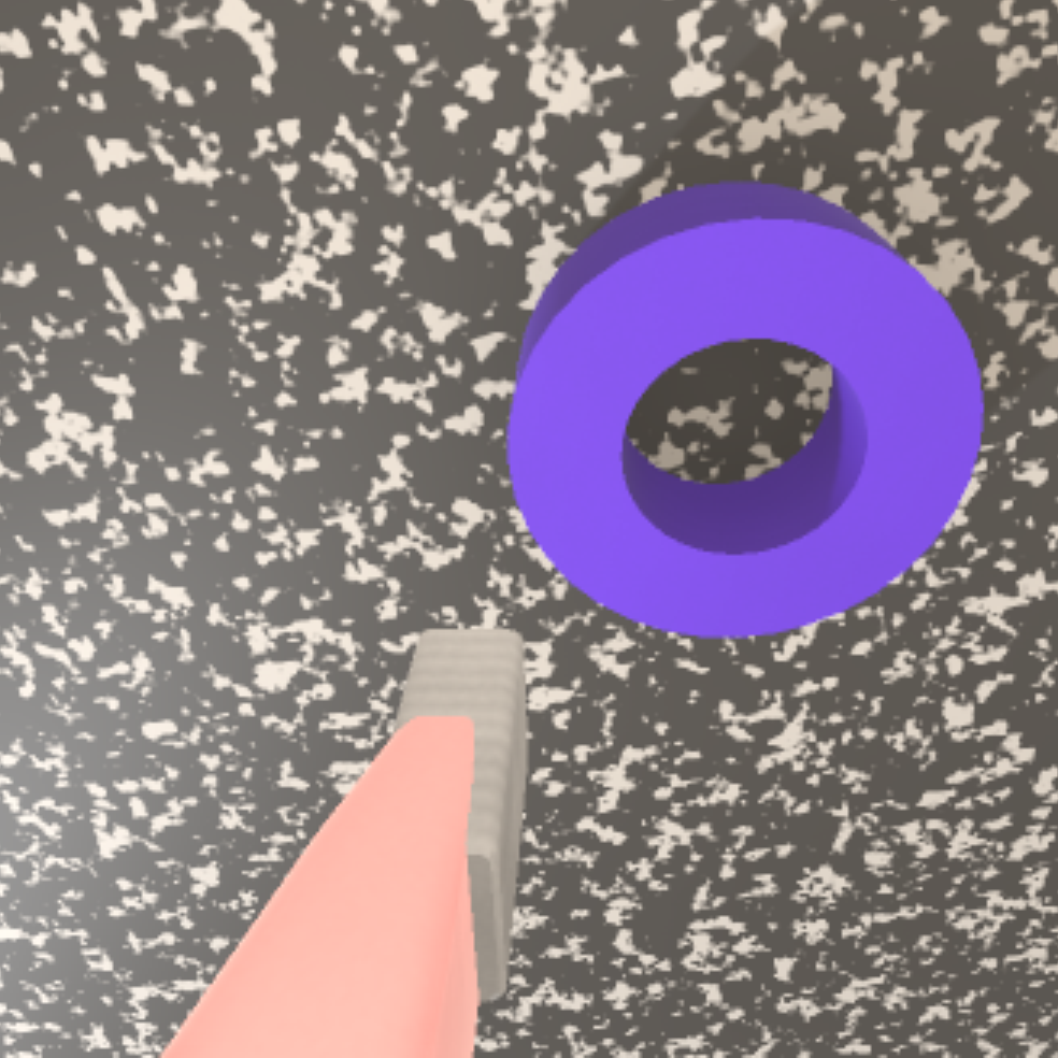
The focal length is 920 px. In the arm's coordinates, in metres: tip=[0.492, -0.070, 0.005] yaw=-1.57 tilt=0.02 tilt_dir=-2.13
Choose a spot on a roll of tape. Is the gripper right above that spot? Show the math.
Roll of tape: at (785, 514)
Spot straight below the gripper: (762, 431)
Offset right in the image ~ 0.002 m
Offset up in the image ~ -0.007 m
Image right, in the arm's axes = (cos(yaw), sin(yaw)) = (cos(-1.57), sin(-1.57)) = (0.001, -1.000)
Image up, in the arm's axes = (-sin(yaw), cos(yaw)) = (1.000, 0.001)
Move = offset right * image right + offset up * image up = 0.002 * (0.001, -1.000) + (-0.007) * (1.000, 0.001) = (-0.007, -0.002) m
Goal = tip + move = (0.492, -0.070) + (-0.007, -0.002) = (0.485, -0.072) m
Distance to move = sqrt((-0.007)**2 + (-0.002)**2) = 0.007 m
Lined up (within 0.02 m)? 0.007 < 0.02, so yes
